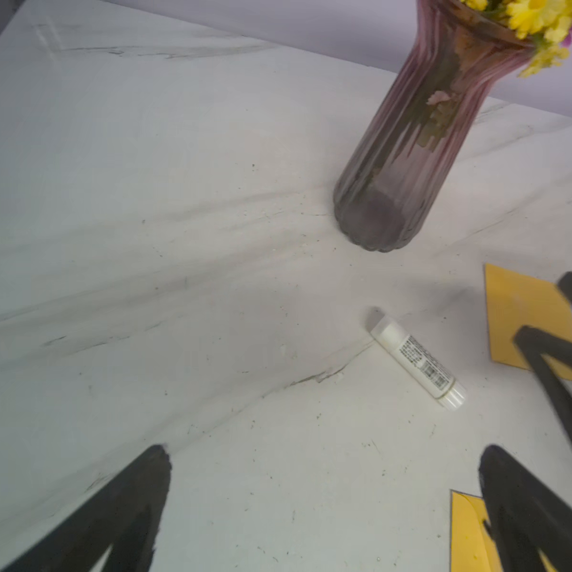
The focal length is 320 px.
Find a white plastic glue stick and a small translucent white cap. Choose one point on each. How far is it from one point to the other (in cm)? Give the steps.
White plastic glue stick: at (388, 332), depth ~ 29.2 cm
Small translucent white cap: at (452, 400), depth ~ 29.5 cm
Gap across the image ~ 8.3 cm
Depth gap = 29.5 - 29.2 = 0.3 cm
Distance = sqrt(gap across the image**2 + depth gap**2) = sqrt(8.3**2 + 0.3**2) = 8.3 cm
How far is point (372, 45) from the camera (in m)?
0.49
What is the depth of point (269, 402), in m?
0.27
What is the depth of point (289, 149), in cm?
38.7
